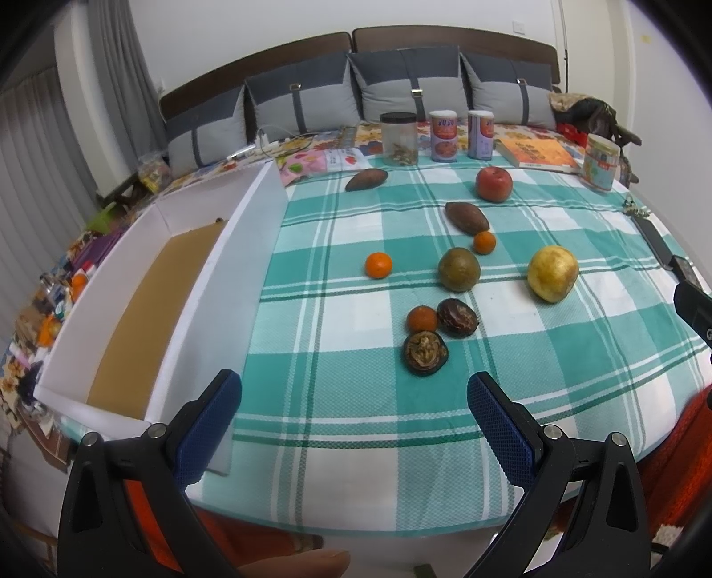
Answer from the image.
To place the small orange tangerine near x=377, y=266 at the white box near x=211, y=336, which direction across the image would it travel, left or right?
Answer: Left
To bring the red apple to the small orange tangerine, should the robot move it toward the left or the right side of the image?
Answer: Left
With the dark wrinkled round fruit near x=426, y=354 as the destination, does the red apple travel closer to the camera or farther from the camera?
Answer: Closer
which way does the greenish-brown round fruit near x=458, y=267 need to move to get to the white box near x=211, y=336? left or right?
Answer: Left
